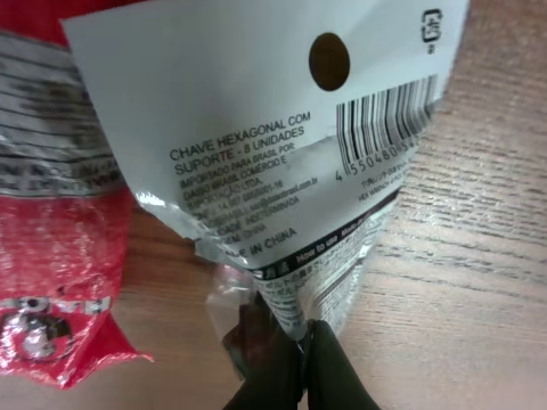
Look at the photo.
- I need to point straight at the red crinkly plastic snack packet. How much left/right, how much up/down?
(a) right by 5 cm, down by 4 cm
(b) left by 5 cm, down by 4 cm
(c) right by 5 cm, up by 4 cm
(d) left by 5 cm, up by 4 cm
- (d)
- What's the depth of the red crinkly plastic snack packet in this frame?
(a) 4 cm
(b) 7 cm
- (b)
